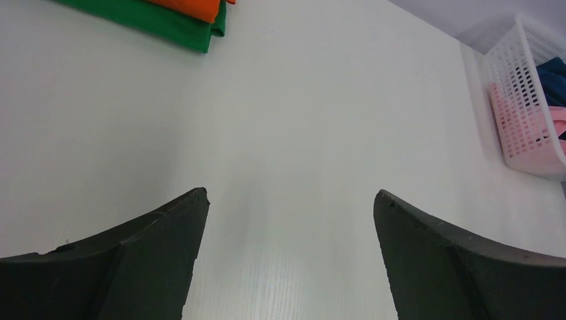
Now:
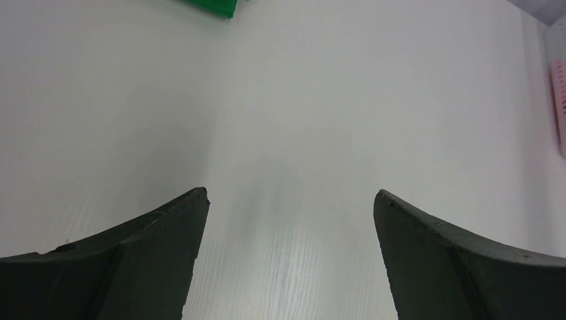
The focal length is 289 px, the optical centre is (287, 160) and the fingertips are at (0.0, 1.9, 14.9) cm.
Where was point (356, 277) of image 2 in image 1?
[332, 286]
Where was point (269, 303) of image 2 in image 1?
[250, 314]
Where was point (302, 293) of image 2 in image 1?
[282, 303]
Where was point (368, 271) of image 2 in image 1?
[344, 279]
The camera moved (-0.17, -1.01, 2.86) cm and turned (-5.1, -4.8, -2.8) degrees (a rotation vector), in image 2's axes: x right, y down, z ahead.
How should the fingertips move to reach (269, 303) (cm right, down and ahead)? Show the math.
Same point in image 1: (250, 314)
Lens distortion: small
Without the rotation = (250, 314) rotated by (5.1, 4.8, 2.8) degrees = (269, 280)
Shift in y = 280 - 303 = -23 px
Pixels from centre = 280 - 160 = 120 px
Depth = (focal length * move down - pixels from centre * move ahead) / shift = (289 * (-1.01) - 120 * 2.86) / (-23) = (-291.89 - 343.2) / (-23) = -635.09 / (-23) = 27.6 cm
Right of the camera: about -1.8 cm
Down from the camera: about 13.8 cm
Offset = (right, down, depth) - fingertips = (-1.8, 13.8, 27.6) - (0.0, 1.9, 14.9) = (-1.8, 11.9, 12.7) cm
Between the fingers? no
